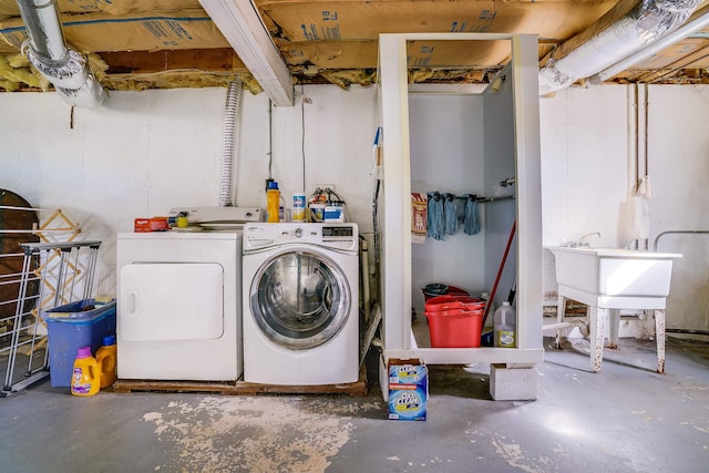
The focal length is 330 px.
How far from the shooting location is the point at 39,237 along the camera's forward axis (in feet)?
9.29

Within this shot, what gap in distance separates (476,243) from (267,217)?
1696 mm

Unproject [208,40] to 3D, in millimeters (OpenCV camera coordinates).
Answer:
(-970, -1305, 2170)

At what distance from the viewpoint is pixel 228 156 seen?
2691mm

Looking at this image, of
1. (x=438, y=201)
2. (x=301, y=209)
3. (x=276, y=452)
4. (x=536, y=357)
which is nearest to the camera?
(x=276, y=452)

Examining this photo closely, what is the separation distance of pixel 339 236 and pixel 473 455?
1247mm

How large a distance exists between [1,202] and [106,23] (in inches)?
75.5

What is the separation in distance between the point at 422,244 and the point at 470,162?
775 mm

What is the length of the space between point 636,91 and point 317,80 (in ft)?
9.18

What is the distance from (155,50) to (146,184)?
1.07 meters

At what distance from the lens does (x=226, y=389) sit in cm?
196

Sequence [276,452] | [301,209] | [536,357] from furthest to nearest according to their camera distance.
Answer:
[301,209] > [536,357] > [276,452]

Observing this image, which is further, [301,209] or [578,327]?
[578,327]

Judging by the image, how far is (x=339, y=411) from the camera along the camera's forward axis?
178cm

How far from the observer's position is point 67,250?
2256 millimetres

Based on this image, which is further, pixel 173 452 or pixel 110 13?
pixel 110 13

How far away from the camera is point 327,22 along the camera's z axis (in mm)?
2008

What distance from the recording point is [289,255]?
6.81 ft

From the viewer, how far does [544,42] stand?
2.25 meters

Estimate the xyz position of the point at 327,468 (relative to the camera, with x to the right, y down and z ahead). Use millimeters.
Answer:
(-114, 968, 1363)

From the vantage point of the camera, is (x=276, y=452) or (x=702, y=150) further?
(x=702, y=150)

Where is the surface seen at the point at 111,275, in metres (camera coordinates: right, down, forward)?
(-2.12, 0.34, 2.84)

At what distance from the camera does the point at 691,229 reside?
2.88m
